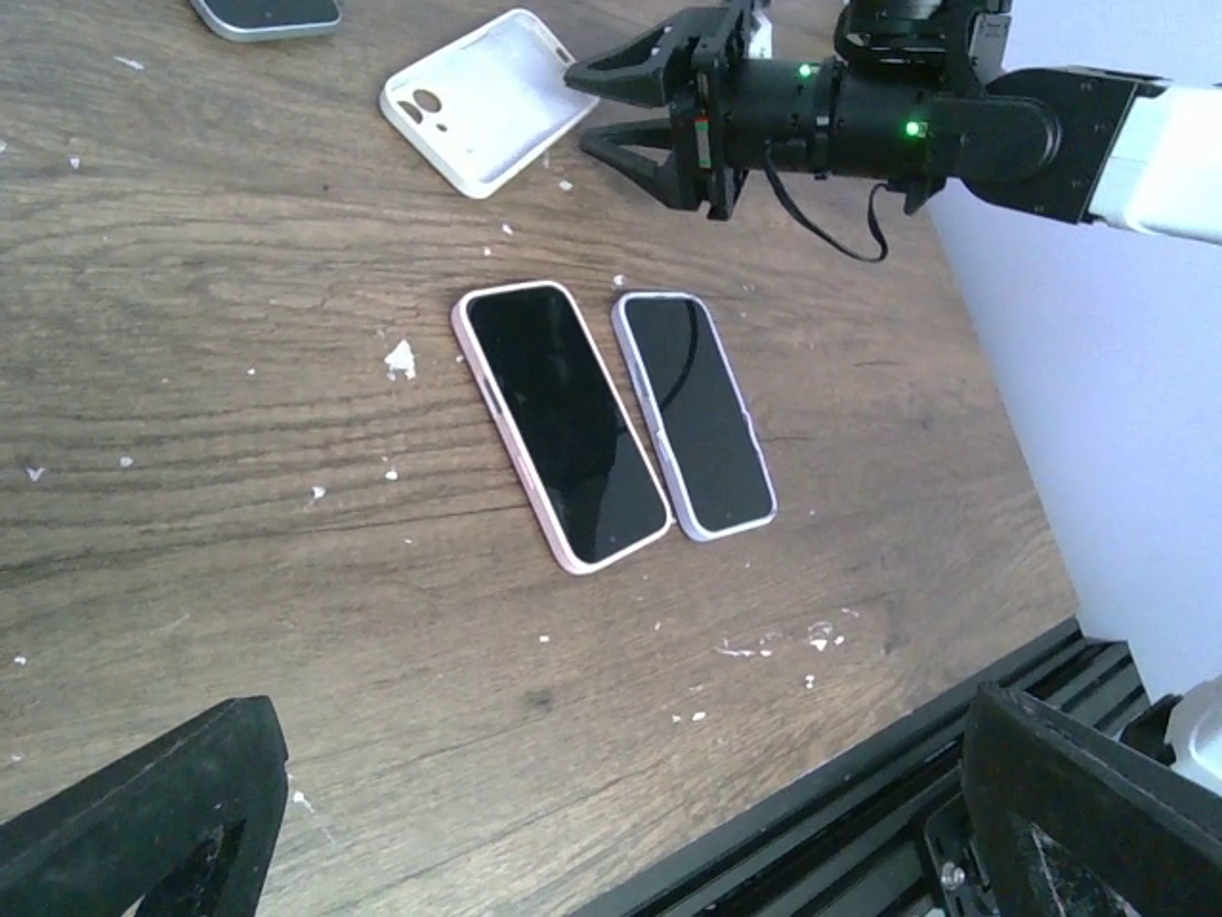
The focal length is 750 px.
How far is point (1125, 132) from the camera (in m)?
0.31
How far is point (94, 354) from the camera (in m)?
0.28
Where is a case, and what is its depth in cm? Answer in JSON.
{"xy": [485, 104], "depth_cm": 43.4}
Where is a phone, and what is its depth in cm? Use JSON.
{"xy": [575, 447], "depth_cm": 38.2}
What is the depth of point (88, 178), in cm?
29.3
